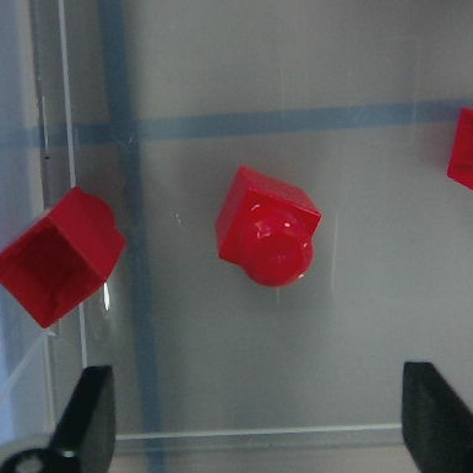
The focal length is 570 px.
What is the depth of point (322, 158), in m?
0.252
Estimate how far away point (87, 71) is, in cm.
23.9
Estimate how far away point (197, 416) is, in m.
0.278
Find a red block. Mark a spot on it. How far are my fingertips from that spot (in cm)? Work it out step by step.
Where the fingertips would meet: at (255, 384), depth ~ 16.0 cm
Red block: at (63, 259), depth ~ 20.4 cm
Ahead = object depth - fingertip depth = 20.4 - 16.0 = 4.4 cm
Right of the fingertips ~ -6.6 cm
Down from the fingertips ~ -2.9 cm
Total distance = sqrt(ahead**2 + right**2 + down**2) = sqrt(4.4**2 + (-6.6)**2 + (-2.9)**2) = 8.4 cm
